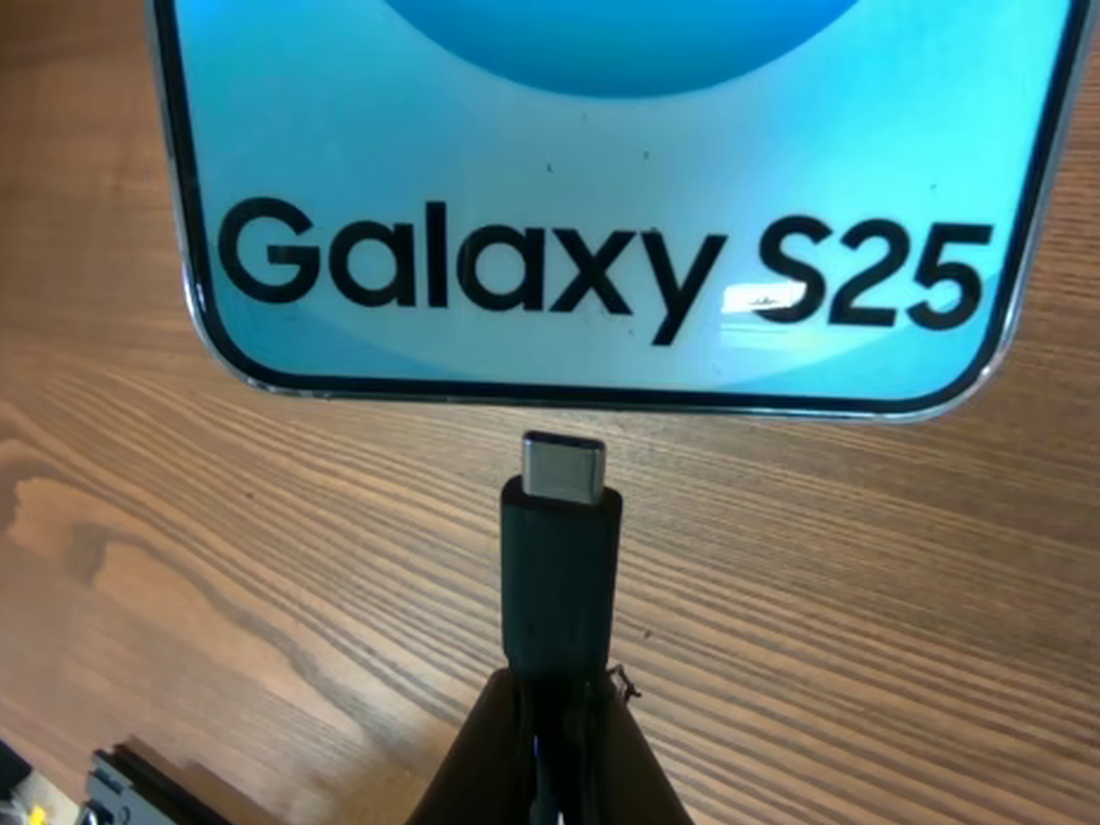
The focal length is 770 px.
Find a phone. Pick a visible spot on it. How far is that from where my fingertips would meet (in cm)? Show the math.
Where the fingertips would meet: at (551, 705), depth ≈ 9.5 cm
Phone: at (668, 204), depth ≈ 5.7 cm
Forward = object depth - fingertip depth = 5.7 - 9.5 = -3.8 cm
Right of the fingertips ≈ 0.9 cm
Down from the fingertips ≈ -5.1 cm
Total distance = √(forward² + right² + down²) = √((-3.8)² + 0.9² + (-5.1)²) = 6.4 cm
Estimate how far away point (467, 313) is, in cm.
6.1
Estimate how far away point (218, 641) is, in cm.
45.4
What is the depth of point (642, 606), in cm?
32.7
